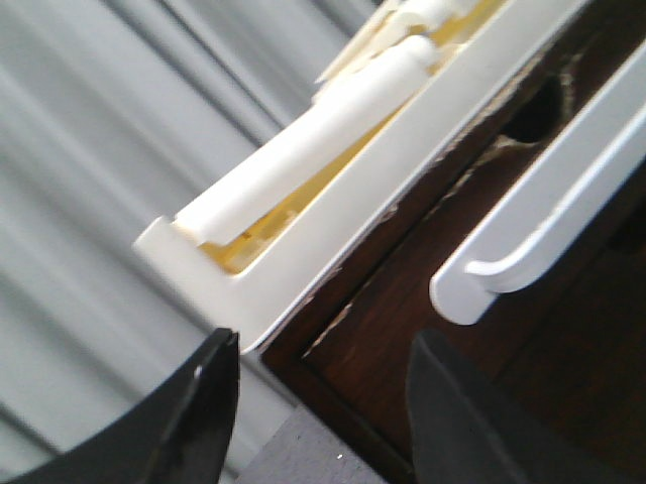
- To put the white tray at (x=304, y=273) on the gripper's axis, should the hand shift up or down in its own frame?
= down
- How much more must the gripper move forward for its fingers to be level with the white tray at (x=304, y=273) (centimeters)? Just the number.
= 10.2
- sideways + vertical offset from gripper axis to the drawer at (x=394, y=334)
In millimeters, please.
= right: 33; down: 53
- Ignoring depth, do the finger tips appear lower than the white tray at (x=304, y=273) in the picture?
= yes
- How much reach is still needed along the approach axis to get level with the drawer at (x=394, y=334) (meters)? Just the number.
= 0.093
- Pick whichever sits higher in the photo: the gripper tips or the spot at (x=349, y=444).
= the gripper tips
